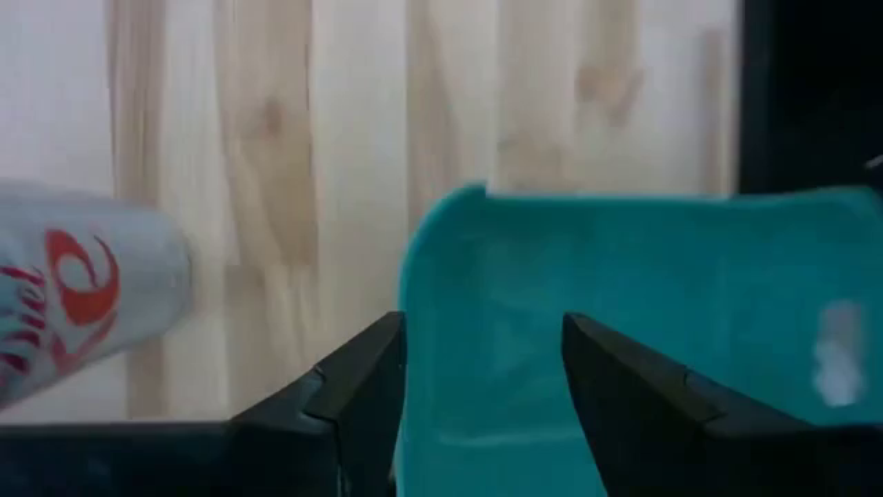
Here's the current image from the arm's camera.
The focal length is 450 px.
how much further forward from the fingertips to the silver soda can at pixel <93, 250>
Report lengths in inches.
1.3 inches

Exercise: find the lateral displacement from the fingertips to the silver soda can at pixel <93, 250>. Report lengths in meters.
0.121 meters to the left

